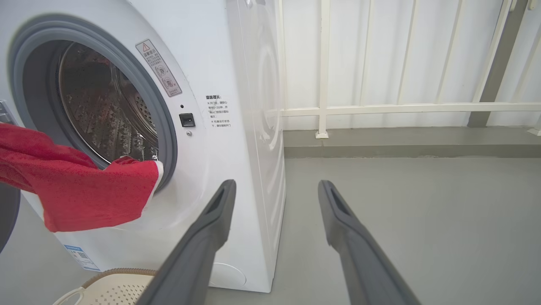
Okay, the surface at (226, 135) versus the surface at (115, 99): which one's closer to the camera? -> the surface at (226, 135)
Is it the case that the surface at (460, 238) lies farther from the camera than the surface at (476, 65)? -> no
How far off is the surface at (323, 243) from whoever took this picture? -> 66.1 cm
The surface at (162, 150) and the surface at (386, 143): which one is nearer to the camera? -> the surface at (162, 150)
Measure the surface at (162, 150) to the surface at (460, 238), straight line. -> 85.8 cm
